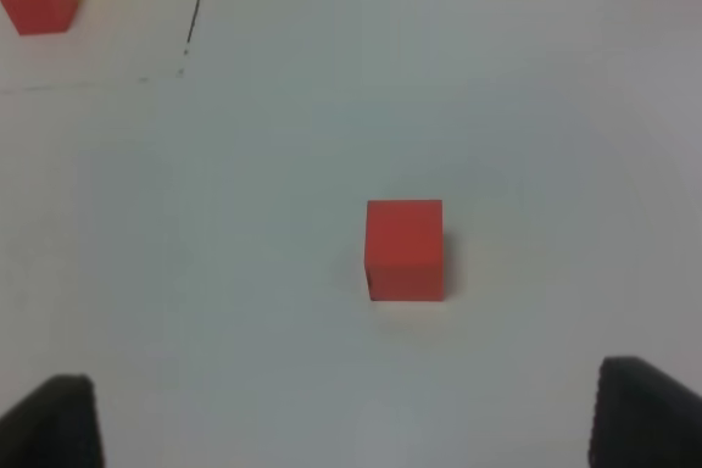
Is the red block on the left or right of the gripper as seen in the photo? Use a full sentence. In this image, the red block sits on the gripper's right.
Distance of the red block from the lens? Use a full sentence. The scene depth at the red block is 37.7 centimeters.
